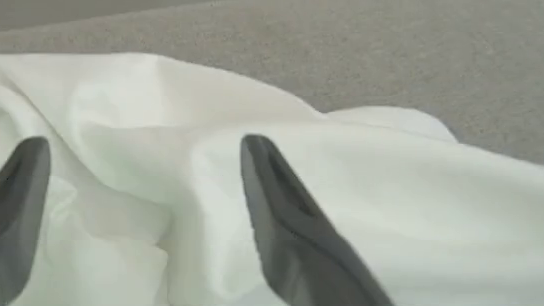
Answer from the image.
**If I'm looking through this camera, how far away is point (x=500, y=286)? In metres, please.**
I'd say 0.206 metres.

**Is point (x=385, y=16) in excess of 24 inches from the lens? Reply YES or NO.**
NO

